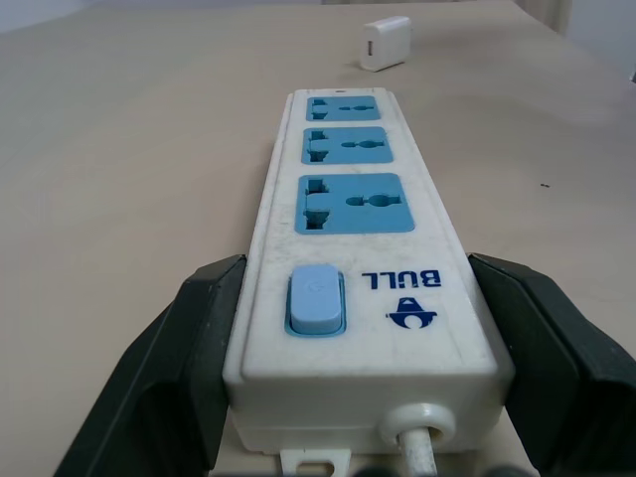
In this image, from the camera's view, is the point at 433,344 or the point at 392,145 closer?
the point at 433,344

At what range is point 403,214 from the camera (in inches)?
4.45

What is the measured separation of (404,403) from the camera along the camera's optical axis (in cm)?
7.8

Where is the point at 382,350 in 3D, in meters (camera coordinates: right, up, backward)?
(0.013, -0.022, -0.077)

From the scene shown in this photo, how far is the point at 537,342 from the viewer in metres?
0.068

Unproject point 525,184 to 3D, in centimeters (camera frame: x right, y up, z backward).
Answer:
(9.8, 2.6, -18.4)

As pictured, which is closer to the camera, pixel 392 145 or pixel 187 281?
pixel 187 281

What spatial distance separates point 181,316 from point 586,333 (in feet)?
0.226

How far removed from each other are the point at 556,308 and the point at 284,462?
0.221ft

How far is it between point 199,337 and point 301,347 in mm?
21

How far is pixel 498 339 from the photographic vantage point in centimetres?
7.7

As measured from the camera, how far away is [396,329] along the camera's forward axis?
0.081 m

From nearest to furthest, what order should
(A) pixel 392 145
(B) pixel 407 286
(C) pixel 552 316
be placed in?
1. (C) pixel 552 316
2. (B) pixel 407 286
3. (A) pixel 392 145

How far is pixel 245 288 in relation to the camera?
0.300ft

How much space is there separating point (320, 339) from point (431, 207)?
0.058m

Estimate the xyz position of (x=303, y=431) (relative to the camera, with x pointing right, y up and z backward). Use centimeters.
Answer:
(-0.3, -4.2, -8.5)

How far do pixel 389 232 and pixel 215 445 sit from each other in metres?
0.065

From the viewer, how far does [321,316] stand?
0.079 metres

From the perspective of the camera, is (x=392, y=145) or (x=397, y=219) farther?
(x=392, y=145)

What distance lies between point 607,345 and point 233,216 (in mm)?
146

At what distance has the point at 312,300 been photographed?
0.082 m

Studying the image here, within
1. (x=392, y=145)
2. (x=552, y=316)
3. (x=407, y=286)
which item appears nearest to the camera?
(x=552, y=316)

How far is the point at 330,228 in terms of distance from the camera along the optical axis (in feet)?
0.357
